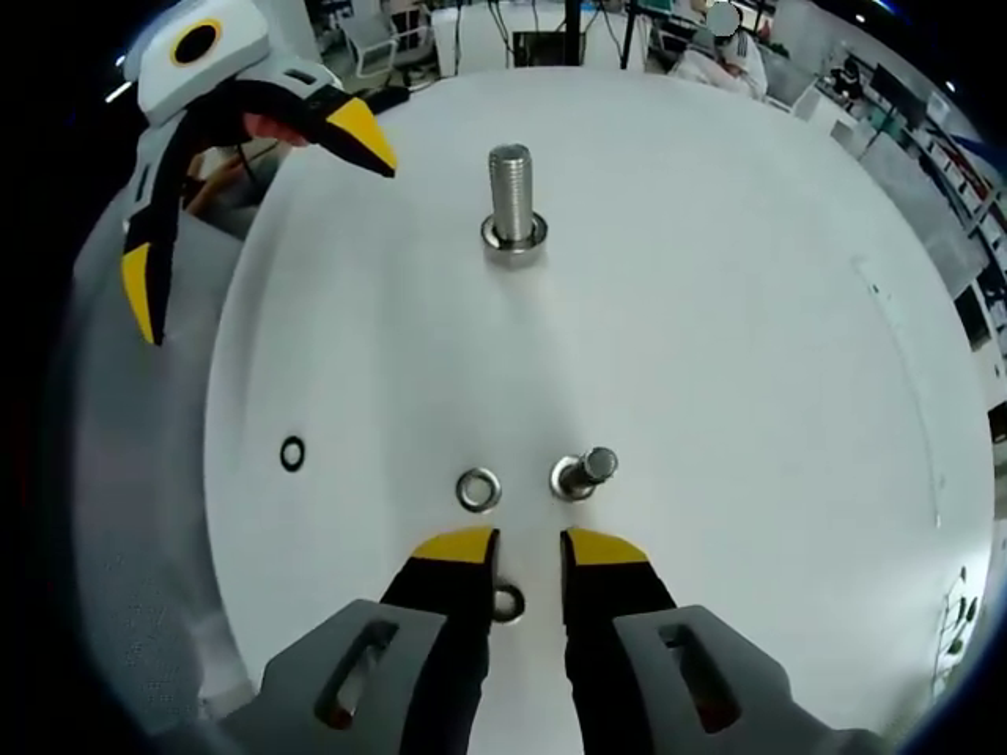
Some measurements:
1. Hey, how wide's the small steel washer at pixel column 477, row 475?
1.9 centimeters
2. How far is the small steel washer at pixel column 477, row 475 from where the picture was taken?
13.7 centimeters
